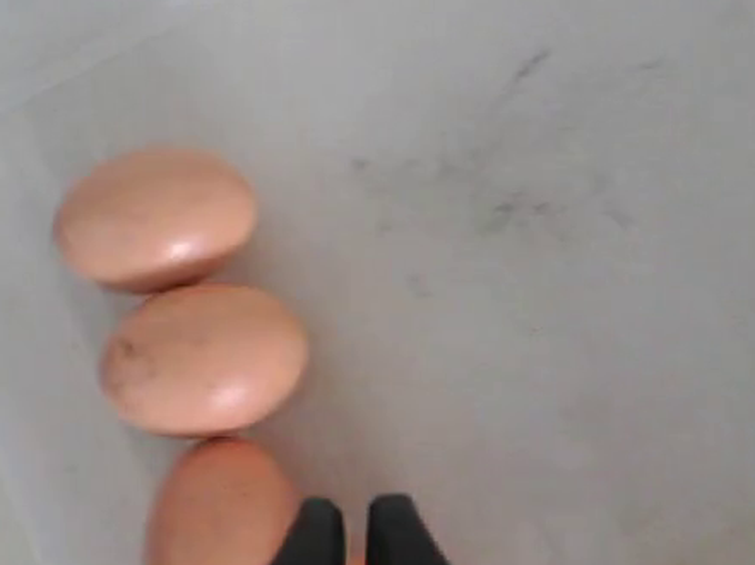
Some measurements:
<question>Before the grasp: does the brown egg at 156,218 fit within a 100 millimeters grip aperture?</question>
<answer>Yes.</answer>
